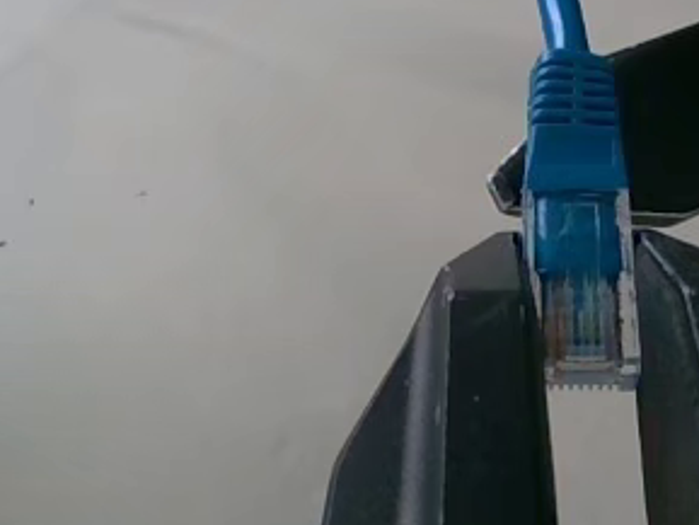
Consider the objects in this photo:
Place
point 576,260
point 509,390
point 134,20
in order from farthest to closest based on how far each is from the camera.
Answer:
point 134,20 → point 576,260 → point 509,390

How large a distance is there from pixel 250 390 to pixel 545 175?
4.53 inches

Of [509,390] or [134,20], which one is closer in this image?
[509,390]

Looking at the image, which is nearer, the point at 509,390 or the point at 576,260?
the point at 509,390

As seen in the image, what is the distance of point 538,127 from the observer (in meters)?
0.102

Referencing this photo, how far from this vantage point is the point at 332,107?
270 mm

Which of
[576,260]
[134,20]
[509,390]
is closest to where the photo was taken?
[509,390]

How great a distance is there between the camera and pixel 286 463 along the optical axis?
18.7 centimetres

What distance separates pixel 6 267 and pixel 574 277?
16.3cm

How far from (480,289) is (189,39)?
23.2 cm

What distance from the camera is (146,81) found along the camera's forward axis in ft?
0.910

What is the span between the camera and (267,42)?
0.294 m

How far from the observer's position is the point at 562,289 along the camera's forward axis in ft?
0.298

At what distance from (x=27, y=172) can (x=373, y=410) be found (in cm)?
19.5

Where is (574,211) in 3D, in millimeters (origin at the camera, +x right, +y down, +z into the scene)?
(23, -5, 95)

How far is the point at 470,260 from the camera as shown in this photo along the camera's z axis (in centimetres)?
8.8

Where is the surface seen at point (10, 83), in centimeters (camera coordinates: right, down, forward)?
(-9.1, -4.9, 27.4)

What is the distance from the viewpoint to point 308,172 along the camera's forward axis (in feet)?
0.817

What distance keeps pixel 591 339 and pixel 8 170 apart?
0.194 m

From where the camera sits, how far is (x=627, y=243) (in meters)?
0.093

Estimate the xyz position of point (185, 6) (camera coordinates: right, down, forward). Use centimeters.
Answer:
(-5.1, -8.1, 30.8)

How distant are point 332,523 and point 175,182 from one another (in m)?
0.189
